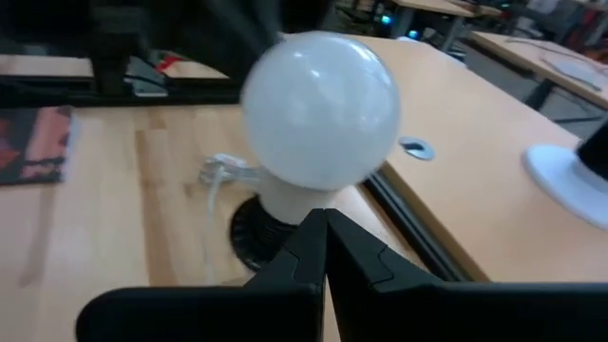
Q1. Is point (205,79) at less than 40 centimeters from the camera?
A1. no

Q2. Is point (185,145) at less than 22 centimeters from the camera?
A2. no

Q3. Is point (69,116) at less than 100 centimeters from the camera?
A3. yes

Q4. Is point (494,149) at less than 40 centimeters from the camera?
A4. no

